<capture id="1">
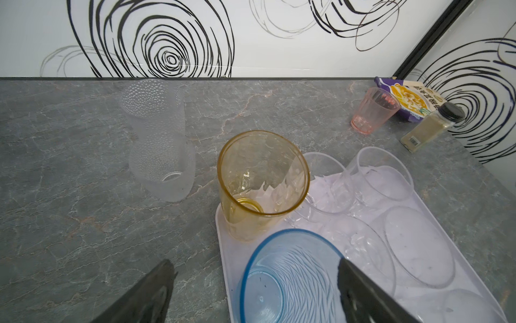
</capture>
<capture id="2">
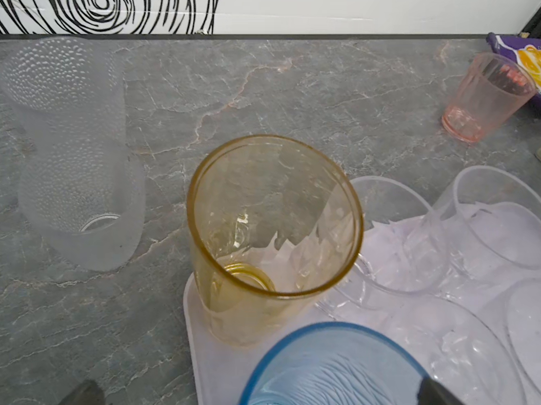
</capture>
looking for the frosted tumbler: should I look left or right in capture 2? Right.
